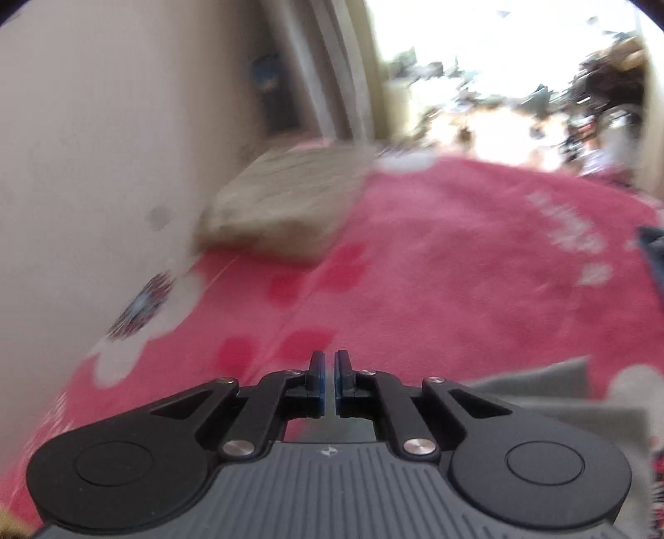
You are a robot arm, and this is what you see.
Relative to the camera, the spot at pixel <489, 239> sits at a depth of 30.6 cm.
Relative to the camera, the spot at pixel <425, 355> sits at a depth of 23.5 cm.
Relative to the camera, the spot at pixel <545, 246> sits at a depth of 27.9 cm.
